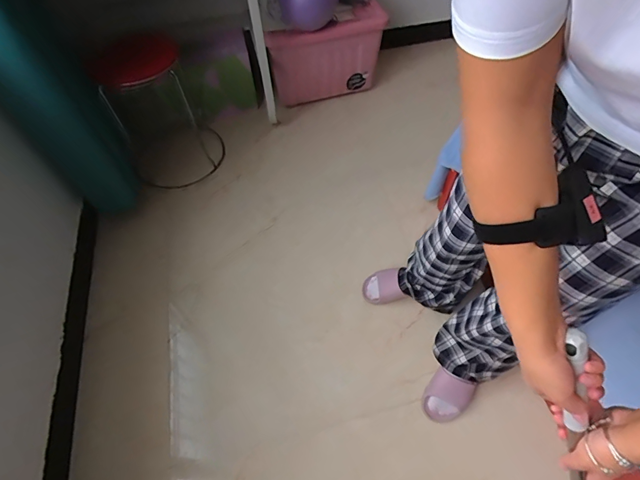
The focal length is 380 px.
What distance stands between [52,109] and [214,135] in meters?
0.473

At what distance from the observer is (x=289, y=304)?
3.915 ft

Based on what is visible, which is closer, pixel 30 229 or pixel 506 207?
pixel 506 207

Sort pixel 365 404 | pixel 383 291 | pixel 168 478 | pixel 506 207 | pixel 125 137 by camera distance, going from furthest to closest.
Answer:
pixel 125 137 → pixel 383 291 → pixel 365 404 → pixel 168 478 → pixel 506 207

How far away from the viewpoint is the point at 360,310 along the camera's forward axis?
3.868 ft

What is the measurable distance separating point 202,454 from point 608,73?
40.54 inches

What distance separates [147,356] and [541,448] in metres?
1.065

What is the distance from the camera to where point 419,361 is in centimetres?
104.5

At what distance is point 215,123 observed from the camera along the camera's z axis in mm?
1443

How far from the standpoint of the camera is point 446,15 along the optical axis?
5.429 feet

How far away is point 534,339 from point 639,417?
0.484 feet

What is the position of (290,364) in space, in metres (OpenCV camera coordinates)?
(-0.086, 0.361, 1.091)

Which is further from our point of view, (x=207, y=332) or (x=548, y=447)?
(x=207, y=332)

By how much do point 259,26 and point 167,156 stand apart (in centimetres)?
61.0

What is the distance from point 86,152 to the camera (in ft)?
3.956

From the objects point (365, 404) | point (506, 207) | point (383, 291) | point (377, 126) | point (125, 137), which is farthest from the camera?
point (377, 126)

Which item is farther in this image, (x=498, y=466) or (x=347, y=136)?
(x=347, y=136)

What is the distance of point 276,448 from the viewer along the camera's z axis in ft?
3.097

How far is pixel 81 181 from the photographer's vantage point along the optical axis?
1237 mm

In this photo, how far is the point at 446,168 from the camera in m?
1.152

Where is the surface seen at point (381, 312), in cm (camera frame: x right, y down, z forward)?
(19.0, 22.3, 116.1)

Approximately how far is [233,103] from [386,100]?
64.1 cm

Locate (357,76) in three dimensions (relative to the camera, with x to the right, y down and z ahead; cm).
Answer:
(15.5, -67.4, 155.4)
